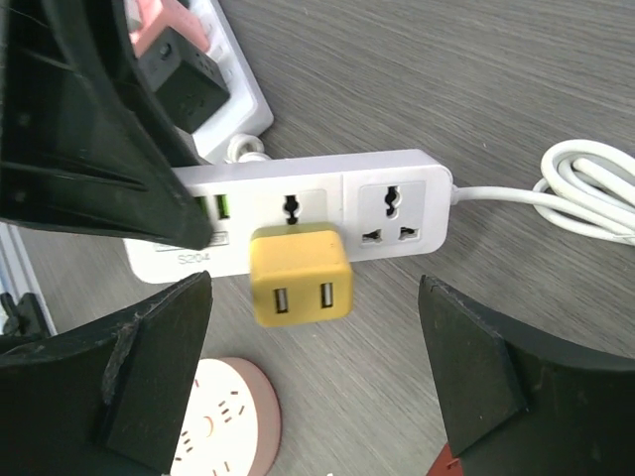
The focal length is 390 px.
The red cube adapter @ (180, 17): left or right of the hand? That's left.
Find: distance between gripper tips and the black adapter @ (186, 81). Roughly is fine. roughly 266 mm
Tell me how much farther the gripper must advance to line up with the white power strip @ (387, 200). Roughly is fine. Close to 52 mm.
how far left-right is the yellow plug relative to the hand
Roughly is fine. About 4 mm to the left, I think.
